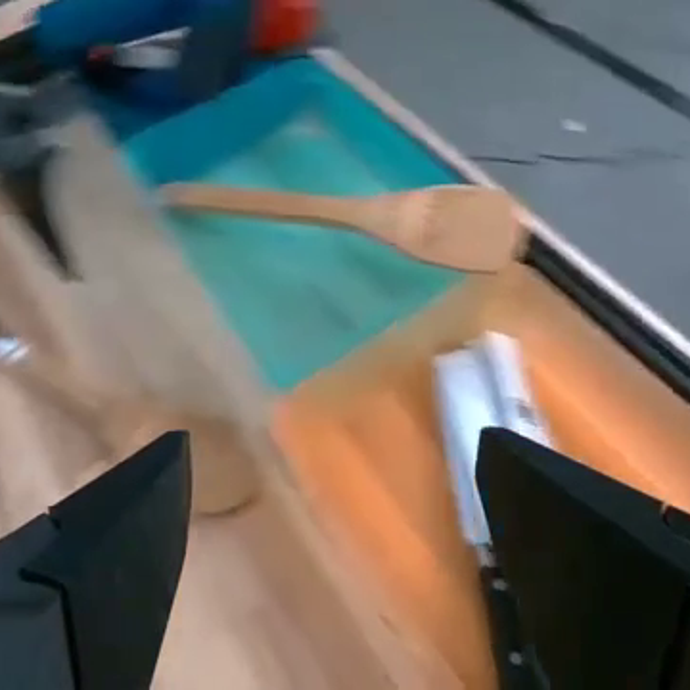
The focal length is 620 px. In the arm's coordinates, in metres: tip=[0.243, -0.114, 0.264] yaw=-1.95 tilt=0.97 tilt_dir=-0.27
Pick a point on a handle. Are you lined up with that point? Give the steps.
Handle: at (336, 211)
Where the gripper would land if lowered straight down: (389, 668)
Offset right in the image ≈ -0.010 m
Offset up in the image ≈ 0.276 m
Image right, in the arm's axes = (cos(yaw), sin(yaw)) = (cos(-1.95), sin(-1.95)) = (-0.370, -0.929)
Image up, in the arm's axes = (-sin(yaw), cos(yaw)) = (0.929, -0.370)
Move = offset right × image right + offset up × image up = -0.010 × (-0.370, -0.929) + 0.276 × (0.929, -0.370) = (0.260, -0.093) m
Goal = tip + move = (0.243, -0.114) + (0.260, -0.093) = (0.503, -0.207) m
Distance to move = √(0.260² + (-0.093)²) = 0.276 m
Lined up (within 0.02 m)? 0.276 ≥ 0.02, so no
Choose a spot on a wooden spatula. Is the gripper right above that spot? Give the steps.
Wooden spatula: at (451, 223)
Where the gripper would land if lowered straight down: (389, 668)
Offset right in the image ≈ 0.062 m
Offset up in the image ≈ 0.239 m
Image right, in the arm's axes = (cos(yaw), sin(yaw)) = (cos(-1.95), sin(-1.95)) = (-0.370, -0.929)
Image up, in the arm's axes = (-sin(yaw), cos(yaw)) = (0.929, -0.370)
Move = offset right × image right + offset up × image up = 0.062 × (-0.370, -0.929) + 0.239 × (0.929, -0.370) = (0.199, -0.146) m
Goal = tip + move = (0.243, -0.114) + (0.199, -0.146) = (0.442, -0.260) m
Distance to move = √(0.199² + (-0.146)²) = 0.247 m
Lined up (within 0.02 m)? 0.247 ≥ 0.02, so no
